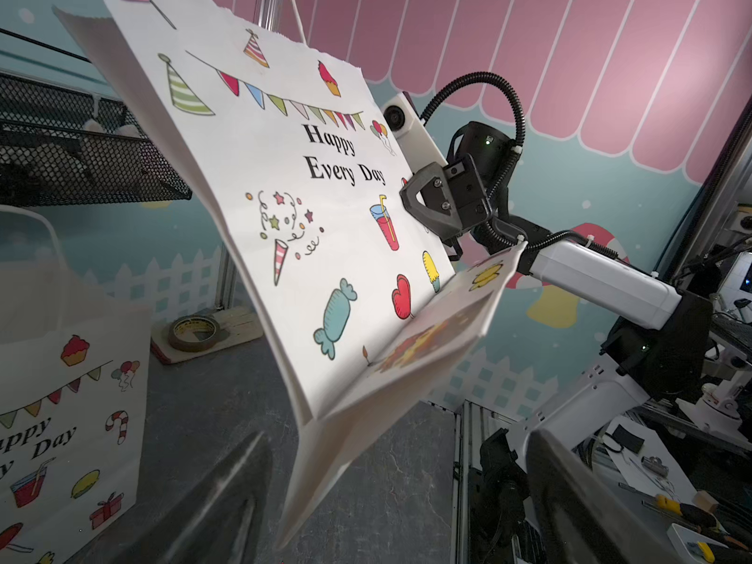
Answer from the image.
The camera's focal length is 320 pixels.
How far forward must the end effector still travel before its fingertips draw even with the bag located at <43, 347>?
approximately 14.0 cm
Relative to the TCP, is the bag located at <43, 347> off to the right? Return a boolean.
false
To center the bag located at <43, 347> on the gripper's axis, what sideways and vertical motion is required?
left by 28.5 cm, then down by 7.8 cm
